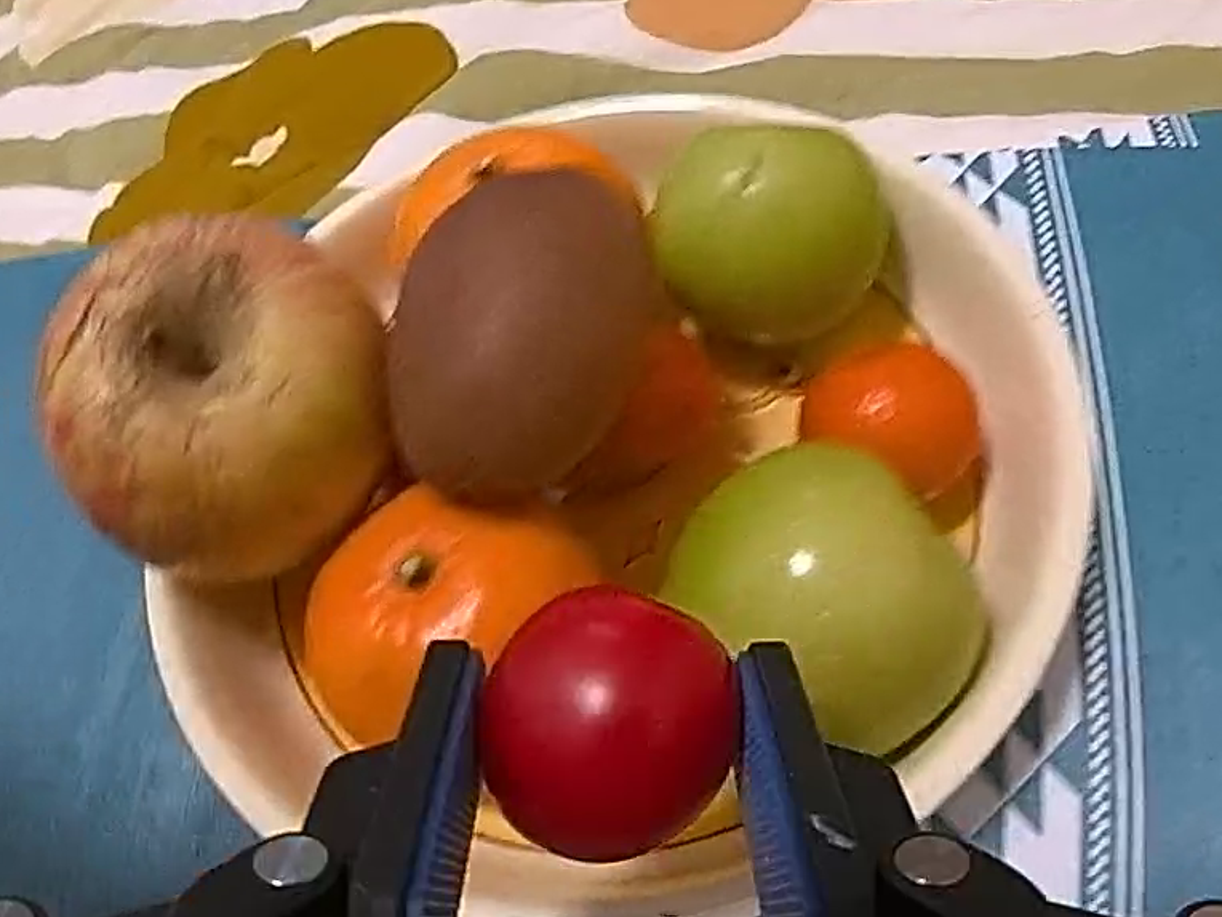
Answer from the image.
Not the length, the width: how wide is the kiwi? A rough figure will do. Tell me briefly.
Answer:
Looks like 5cm.
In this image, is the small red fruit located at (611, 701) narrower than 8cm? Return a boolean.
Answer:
true
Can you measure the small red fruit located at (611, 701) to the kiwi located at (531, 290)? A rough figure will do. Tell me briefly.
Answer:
Best guess: 8cm.
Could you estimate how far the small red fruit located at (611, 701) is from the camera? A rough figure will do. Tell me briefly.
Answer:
Maybe 11cm.
